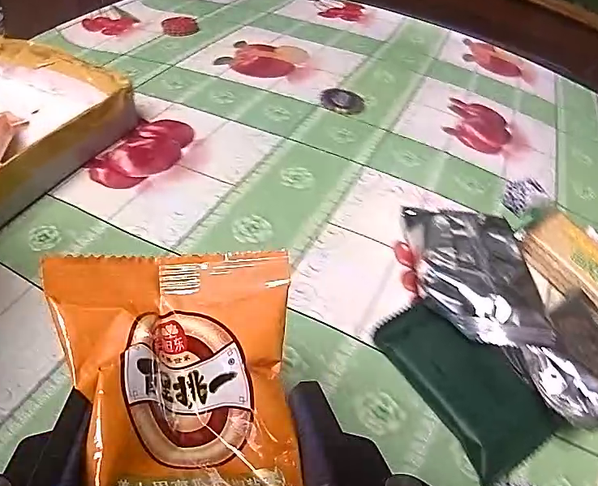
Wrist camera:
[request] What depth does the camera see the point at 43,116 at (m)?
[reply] 0.34 m.
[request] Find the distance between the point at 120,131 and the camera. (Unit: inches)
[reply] 13 in.
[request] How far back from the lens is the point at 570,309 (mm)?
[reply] 231 mm.
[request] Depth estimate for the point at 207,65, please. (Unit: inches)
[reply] 17 in.
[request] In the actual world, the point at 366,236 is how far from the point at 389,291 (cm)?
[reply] 4 cm.
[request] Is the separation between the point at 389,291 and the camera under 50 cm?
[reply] Yep.
